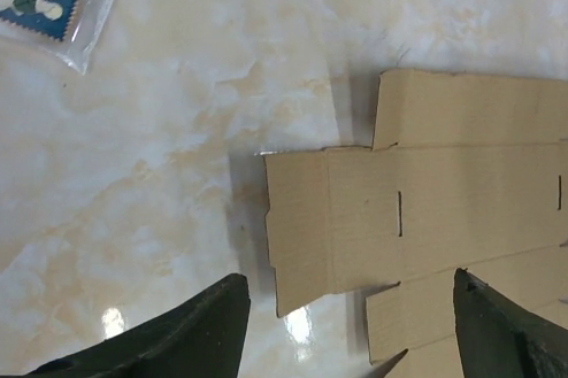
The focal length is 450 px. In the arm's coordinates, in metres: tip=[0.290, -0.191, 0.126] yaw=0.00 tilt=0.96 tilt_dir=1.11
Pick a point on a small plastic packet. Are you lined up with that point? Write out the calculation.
Small plastic packet: pixel (45, 0)
Going straight down, the gripper lands at: (239, 253)
Error right in the image ≈ -0.086 m
Error up in the image ≈ 0.112 m
Image right, in the arm's axes = (cos(yaw), sin(yaw)) = (cos(0.00), sin(0.00)) = (1.000, 0.000)
Image up, in the arm's axes = (-sin(yaw), cos(yaw)) = (0.000, 1.000)
Move = error right · image right + error up · image up = -0.086 · (1.000, 0.000) + 0.112 · (0.000, 1.000) = (-0.086, 0.112) m
New position = tip + move = (0.290, -0.191) + (-0.086, 0.112) = (0.204, -0.079) m
Distance to move = √((-0.086)² + 0.112²) = 0.141 m
Lined up (within 0.02 m)? 0.141 ≥ 0.02, so no
